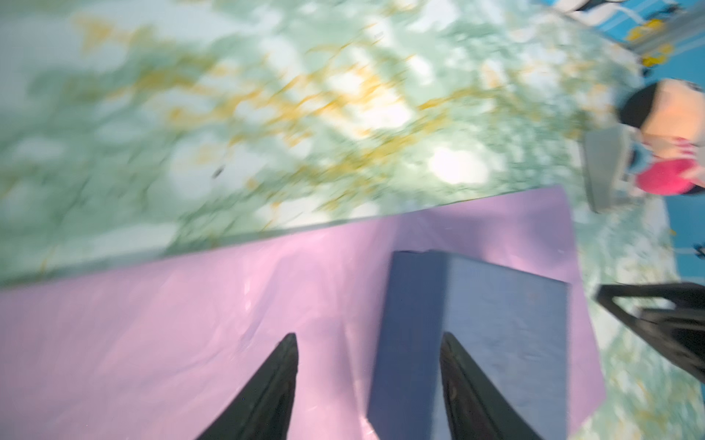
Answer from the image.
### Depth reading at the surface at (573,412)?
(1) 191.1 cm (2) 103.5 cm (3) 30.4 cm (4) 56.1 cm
(3)

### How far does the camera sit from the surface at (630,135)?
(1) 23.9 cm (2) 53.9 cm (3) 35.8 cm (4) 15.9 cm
(3)

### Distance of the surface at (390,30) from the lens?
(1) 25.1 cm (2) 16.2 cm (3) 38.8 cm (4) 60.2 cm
(1)

